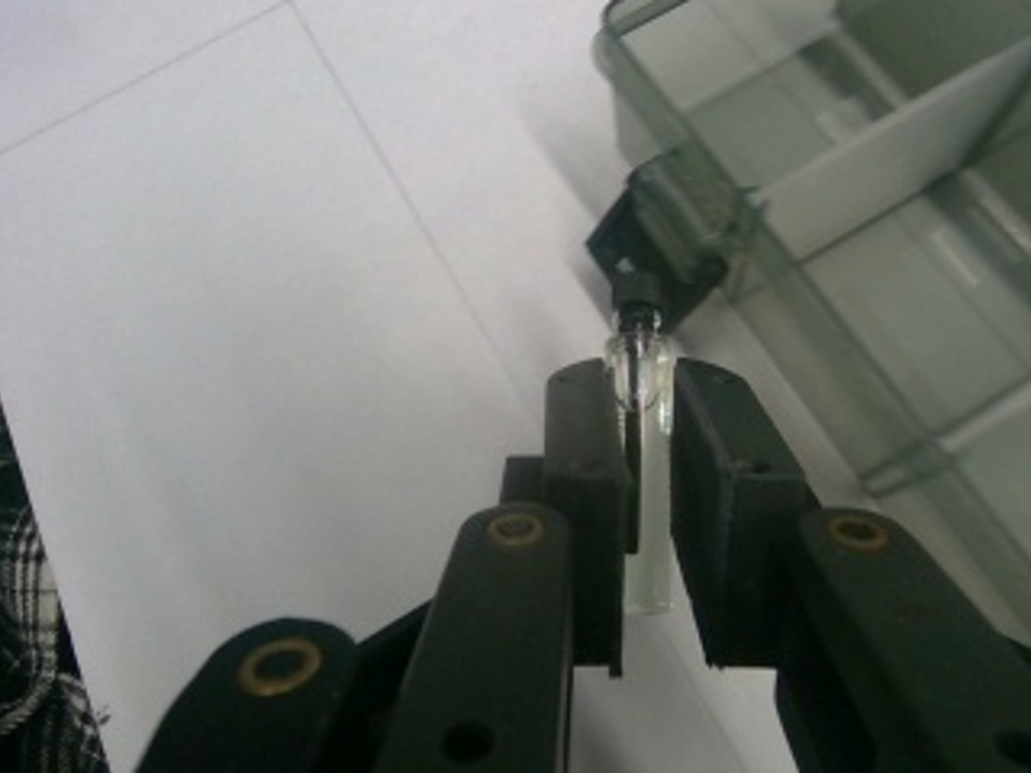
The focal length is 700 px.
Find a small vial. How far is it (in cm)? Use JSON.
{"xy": [636, 346], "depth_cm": 9.6}
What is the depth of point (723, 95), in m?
0.17
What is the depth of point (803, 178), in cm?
11.6
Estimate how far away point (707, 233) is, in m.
0.12
